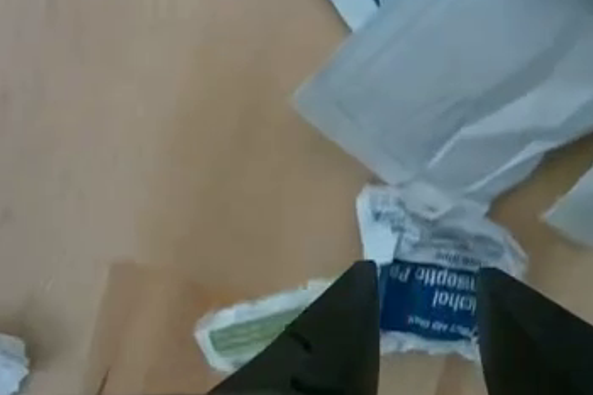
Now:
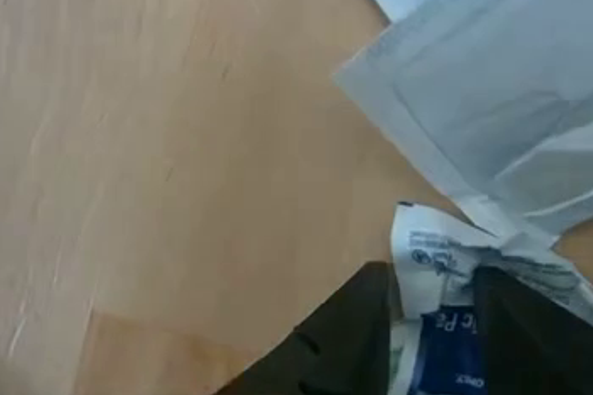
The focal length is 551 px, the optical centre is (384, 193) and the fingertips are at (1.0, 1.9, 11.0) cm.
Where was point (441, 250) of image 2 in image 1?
[393, 212]
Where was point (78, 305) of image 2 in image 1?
[100, 257]
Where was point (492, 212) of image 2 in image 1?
[430, 193]
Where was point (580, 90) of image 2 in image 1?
[478, 88]
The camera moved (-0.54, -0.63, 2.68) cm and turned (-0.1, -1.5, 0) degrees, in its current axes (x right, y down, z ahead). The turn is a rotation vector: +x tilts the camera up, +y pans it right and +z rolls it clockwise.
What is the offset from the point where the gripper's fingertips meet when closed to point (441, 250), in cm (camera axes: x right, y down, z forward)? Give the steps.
Match in image 1: (393, 212)
Lens distortion: small
Corrected for the turn = (393, 212) rotated by (0.1, 1.5, 0) degrees = (407, 211)
Parallax in y = 211 - 250 = -39 px
Pixels from centre = 211 - 193 = 18 px
Depth = (focal length * move down - pixels from centre * move ahead) / parallax = (551 * (-0.63) - 18 * 2.68) / (-39) = (-347.13 - 48.24) / (-39) = -395.37 / (-39) = 10.1 cm
Right of the camera = (x - centre x) * depth / focal length = (441 - 384) * 10.1 / 551 = 1.0 cm
Down from the camera = (y - centre y) * depth / focal length = (250 - 193) * 10.1 / 551 = 1.0 cm
Offset = (right, down, depth) - fingertips = (1.0, 1.0, 10.1) - (1.0, 1.9, 11.0) = (0.0, -0.9, -0.9) cm
Between the fingers? maybe
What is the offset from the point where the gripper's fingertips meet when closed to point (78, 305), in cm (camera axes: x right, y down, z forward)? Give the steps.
Match in image 1: (100, 257)
Lens distortion: small
Corrected for the turn = (100, 257) rotated by (0.1, 1.5, 0) degrees = (118, 255)
Parallax in y = 255 - 305 = -50 px
Pixels from centre = 255 - 193 = 62 px
Depth = (focal length * move down - pixels from centre * move ahead) / parallax = (551 * (-0.63) - 62 * 2.68) / (-50) = (-347.13 - 166.16) / (-50) = -513.29 / (-50) = 10.3 cm
Right of the camera = (x - centre x) * depth / focal length = (78 - 384) * 10.3 / 551 = -5.7 cm
Down from the camera = (y - centre y) * depth / focal length = (305 - 193) * 10.3 / 551 = 2.1 cm
Offset = (right, down, depth) - fingertips = (-5.7, 2.1, 10.3) - (1.0, 1.9, 11.0) = (-6.7, 0.2, -0.7) cm
Between the fingers? no
